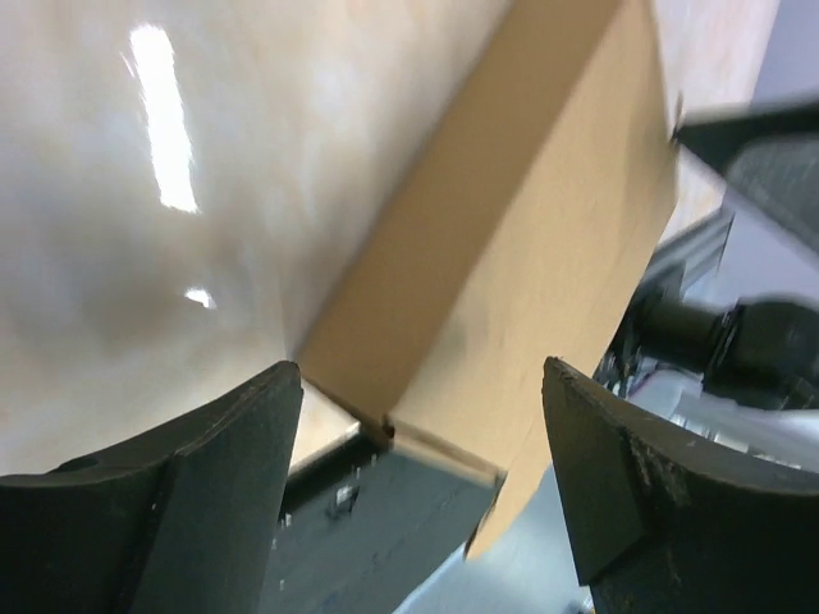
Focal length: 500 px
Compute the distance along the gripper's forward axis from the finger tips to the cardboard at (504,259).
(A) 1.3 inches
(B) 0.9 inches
(A) 1.3 inches
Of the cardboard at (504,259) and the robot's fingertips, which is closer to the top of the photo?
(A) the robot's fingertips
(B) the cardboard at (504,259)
(B) the cardboard at (504,259)
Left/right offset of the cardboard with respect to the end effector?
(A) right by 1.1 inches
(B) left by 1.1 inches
(A) right by 1.1 inches
